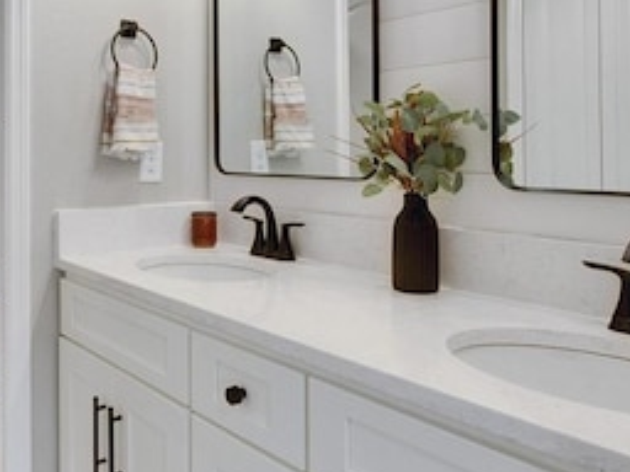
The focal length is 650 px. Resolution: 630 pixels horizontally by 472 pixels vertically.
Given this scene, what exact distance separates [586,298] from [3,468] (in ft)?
4.82

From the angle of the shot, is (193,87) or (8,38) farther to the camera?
(193,87)

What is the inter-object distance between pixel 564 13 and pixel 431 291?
2.02 ft

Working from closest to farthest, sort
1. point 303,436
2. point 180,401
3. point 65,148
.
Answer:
point 303,436 < point 180,401 < point 65,148

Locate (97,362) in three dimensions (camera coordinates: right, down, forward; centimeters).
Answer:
(-56, 32, 162)

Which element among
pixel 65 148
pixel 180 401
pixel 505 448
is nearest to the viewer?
pixel 505 448

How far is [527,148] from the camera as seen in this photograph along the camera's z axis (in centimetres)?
143

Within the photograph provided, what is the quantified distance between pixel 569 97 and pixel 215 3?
3.66 ft

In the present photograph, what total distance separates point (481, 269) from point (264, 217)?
66 centimetres

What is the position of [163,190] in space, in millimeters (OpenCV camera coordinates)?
(-482, -144, 1999)

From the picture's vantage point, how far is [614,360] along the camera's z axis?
48.6 inches

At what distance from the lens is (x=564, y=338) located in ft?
4.16

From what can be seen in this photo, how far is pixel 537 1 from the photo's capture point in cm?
138

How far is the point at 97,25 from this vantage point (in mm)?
1745

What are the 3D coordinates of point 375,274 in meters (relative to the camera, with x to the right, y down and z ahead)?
(0.13, 0.08, 1.70)

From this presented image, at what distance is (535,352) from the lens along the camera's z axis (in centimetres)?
128

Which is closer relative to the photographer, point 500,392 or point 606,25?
point 500,392

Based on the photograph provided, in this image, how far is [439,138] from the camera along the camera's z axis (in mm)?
1474

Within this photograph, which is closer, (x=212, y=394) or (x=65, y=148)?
(x=212, y=394)

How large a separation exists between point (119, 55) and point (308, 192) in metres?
0.69

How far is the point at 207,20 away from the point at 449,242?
41.2 inches

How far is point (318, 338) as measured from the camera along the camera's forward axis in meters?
1.12

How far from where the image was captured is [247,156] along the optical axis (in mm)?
2004
